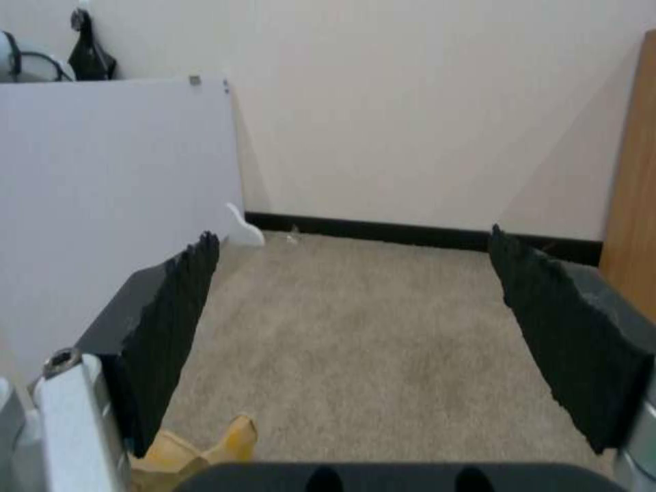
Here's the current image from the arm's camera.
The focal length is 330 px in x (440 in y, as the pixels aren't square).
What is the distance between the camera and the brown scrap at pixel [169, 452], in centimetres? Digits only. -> 42.6
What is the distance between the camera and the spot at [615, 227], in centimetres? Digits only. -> 80.2
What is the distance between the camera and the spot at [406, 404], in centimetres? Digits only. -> 55.3
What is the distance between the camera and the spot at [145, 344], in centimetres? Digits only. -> 7.7
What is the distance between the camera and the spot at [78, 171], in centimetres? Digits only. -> 66.4
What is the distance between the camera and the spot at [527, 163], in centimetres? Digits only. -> 88.1
